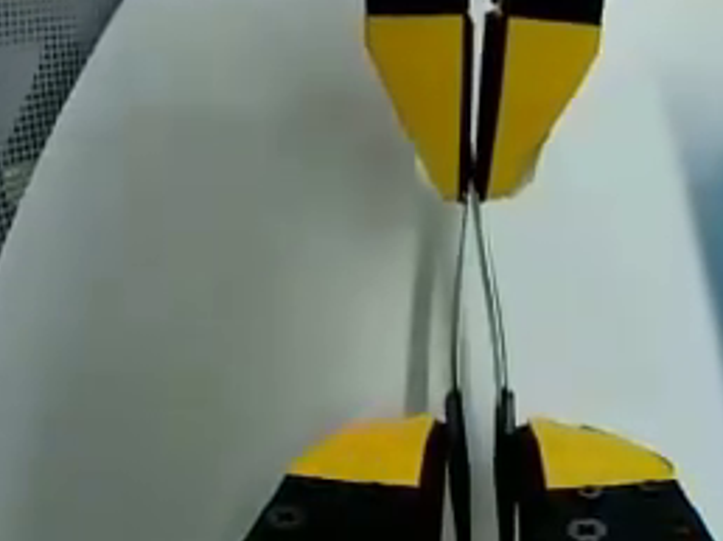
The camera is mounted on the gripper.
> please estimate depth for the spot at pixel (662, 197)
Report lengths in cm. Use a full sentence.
From where the picture was taken, the spot at pixel (662, 197) is about 15.9 cm away.
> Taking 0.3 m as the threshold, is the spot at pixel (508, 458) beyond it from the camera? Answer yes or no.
No.
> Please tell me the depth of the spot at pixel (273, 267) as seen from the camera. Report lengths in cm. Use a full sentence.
The camera sees the spot at pixel (273, 267) at a depth of 16.6 cm.
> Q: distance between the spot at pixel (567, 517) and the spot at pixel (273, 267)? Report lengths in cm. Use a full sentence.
From the spot at pixel (567, 517) to the spot at pixel (273, 267) it is 11.0 cm.
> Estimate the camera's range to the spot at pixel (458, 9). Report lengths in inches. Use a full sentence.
The distance between the lens and the spot at pixel (458, 9) is 4.2 in.
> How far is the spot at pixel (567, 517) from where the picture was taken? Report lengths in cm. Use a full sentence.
Measured from the camera, the spot at pixel (567, 517) is 7.6 cm away.
